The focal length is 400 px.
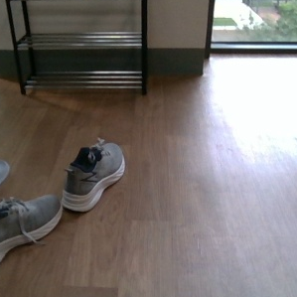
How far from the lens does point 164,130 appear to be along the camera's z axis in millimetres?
1306

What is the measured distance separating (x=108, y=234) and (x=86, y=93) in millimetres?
859

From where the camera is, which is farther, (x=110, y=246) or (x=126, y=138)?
(x=126, y=138)

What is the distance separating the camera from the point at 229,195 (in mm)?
993

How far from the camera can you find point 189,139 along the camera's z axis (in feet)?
4.11

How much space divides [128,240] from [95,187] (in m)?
0.16

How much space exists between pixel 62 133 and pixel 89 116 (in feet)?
0.50

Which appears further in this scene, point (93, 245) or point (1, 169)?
point (1, 169)

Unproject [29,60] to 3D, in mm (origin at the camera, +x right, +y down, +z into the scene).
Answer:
(-509, -375, 1693)

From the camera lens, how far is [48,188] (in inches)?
39.73

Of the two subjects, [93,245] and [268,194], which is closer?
[93,245]

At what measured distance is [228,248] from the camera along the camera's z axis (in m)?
0.82

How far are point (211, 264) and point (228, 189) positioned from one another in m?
0.28

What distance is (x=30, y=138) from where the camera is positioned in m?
1.25

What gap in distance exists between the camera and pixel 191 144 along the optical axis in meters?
1.23

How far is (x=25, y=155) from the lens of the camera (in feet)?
3.77

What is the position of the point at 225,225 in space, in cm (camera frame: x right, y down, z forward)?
(17.3, 17.4, 88.5)
